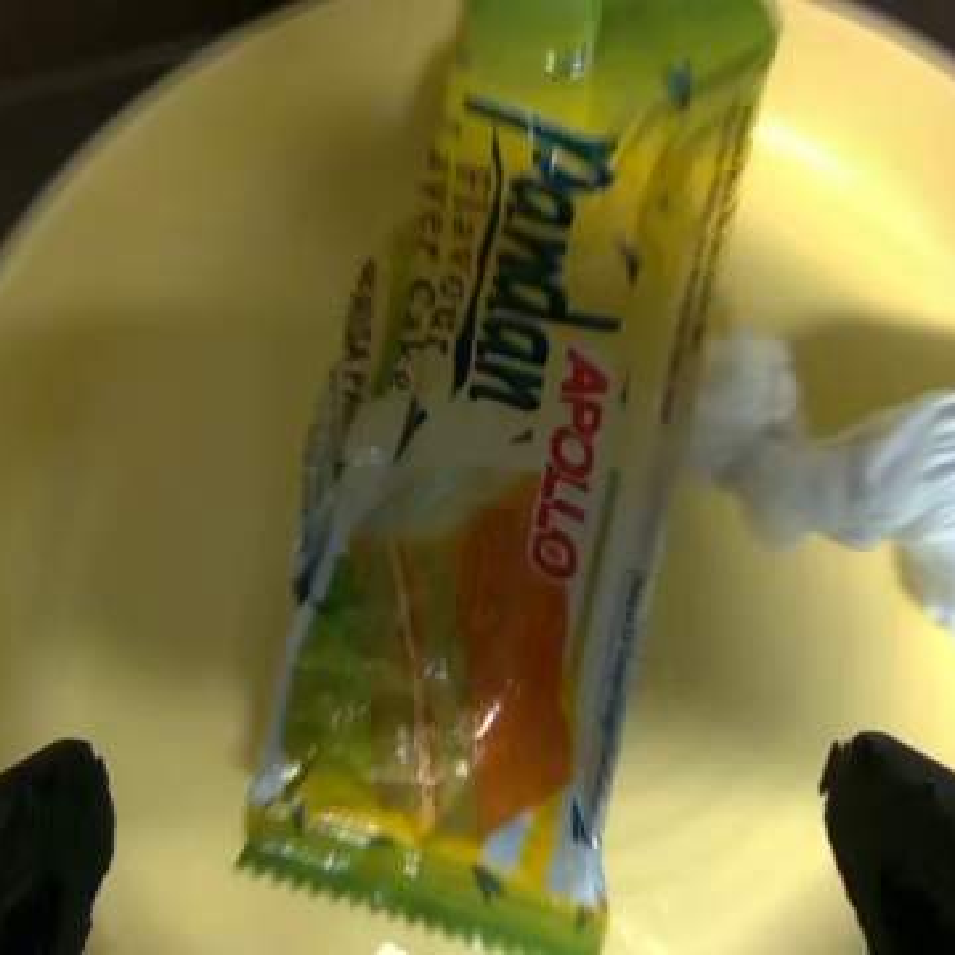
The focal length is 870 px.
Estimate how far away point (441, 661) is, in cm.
12.4
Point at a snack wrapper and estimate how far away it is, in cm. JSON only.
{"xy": [513, 388], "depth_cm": 12.4}
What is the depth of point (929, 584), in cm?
12.9
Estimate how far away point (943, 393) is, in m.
0.119
